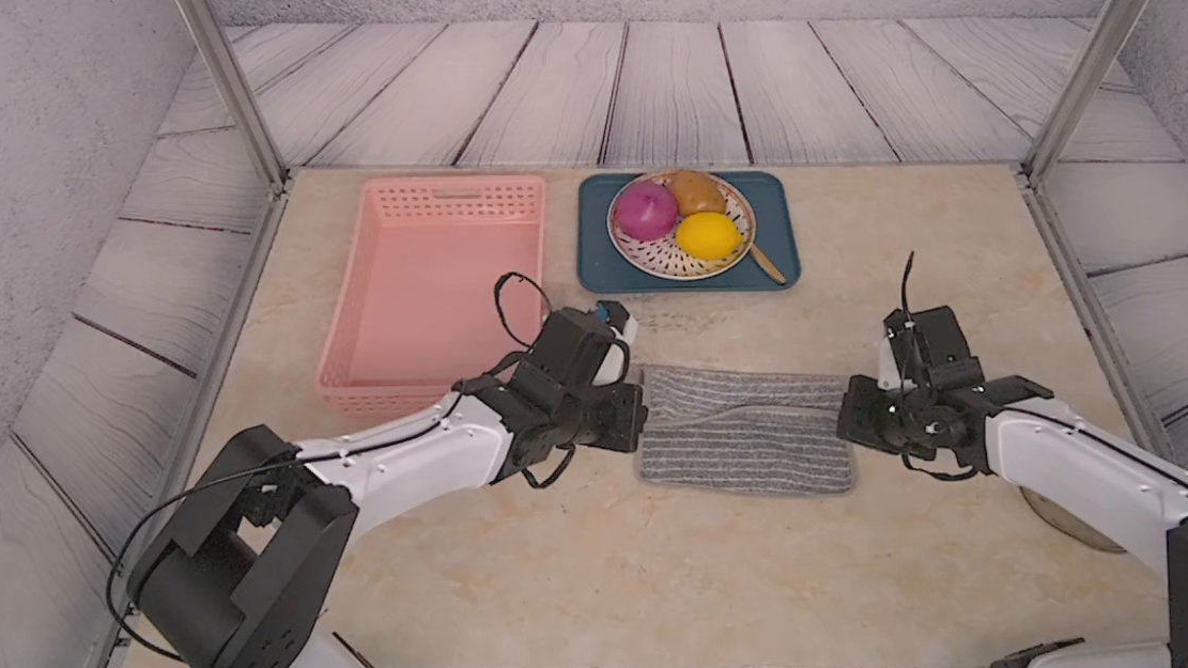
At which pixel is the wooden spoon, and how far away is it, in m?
(757, 254), 1.127 m
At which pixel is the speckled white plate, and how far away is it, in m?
(683, 224), 1.111 m
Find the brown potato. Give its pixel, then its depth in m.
(695, 190), 1.144 m
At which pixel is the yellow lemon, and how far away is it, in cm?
(711, 235), 109.5 cm
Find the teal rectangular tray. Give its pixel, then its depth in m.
(771, 195), 1.187 m
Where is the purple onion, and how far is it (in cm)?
(645, 208), 109.5 cm
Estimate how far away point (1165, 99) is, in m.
0.997
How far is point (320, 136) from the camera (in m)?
1.234
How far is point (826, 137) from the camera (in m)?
1.237
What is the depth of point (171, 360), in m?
0.997
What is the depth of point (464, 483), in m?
0.608
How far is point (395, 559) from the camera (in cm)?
86.3
